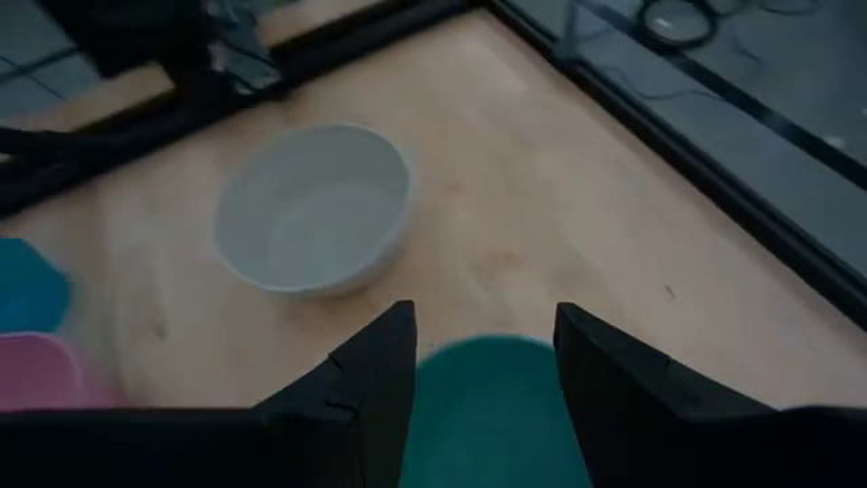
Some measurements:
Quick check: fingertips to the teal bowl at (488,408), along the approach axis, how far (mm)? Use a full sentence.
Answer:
To be level with the teal bowl at (488,408), the gripper must still advance 152 mm.
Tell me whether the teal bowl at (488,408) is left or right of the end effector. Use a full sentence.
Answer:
Relative to the gripper, the teal bowl at (488,408) is on the right.
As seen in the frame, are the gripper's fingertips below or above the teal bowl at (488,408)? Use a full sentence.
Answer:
In the frame, the gripper's fingertips are above the teal bowl at (488,408).
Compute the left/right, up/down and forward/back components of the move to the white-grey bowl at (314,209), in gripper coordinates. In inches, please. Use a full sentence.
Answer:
The TCP reaches the white-grey bowl at (314,209) after a tool-frame translation of 5.3 in left, 2.6 in down and 13.2 in forward.
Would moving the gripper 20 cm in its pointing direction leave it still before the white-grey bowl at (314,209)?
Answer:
Yes
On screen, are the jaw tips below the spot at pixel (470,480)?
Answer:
No.
